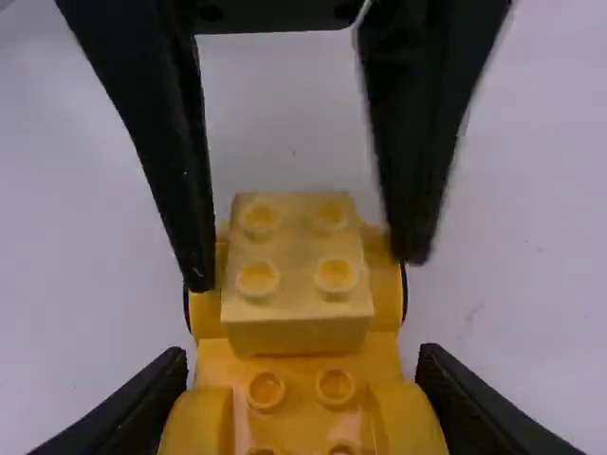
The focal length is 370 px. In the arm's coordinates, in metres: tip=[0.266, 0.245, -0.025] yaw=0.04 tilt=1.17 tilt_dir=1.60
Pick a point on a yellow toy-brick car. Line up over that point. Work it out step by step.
Yellow toy-brick car: at (300, 368)
Going straight down, the gripper lands at: (307, 368)
Offset right in the image ≈ -0.002 m
Offset up in the image ≈ -0.003 m
Image right, in the arm's axes = (cos(yaw), sin(yaw)) = (cos(0.04), sin(0.04)) = (0.999, 0.040)
Image up, in the arm's axes = (-sin(yaw), cos(yaw)) = (-0.040, 0.999)
Move = offset right · image right + offset up · image up = -0.002 · (0.999, 0.040) + (-0.003) · (-0.040, 0.999) = (-0.002, -0.003) m
Goal = tip + move = (0.266, 0.245) + (-0.002, -0.003) = (0.264, 0.242) m
Length of the move = √((-0.002)² + (-0.003)²) = 0.004 m
Lined up already (within 0.02 m)? 0.004 < 0.02, so yes
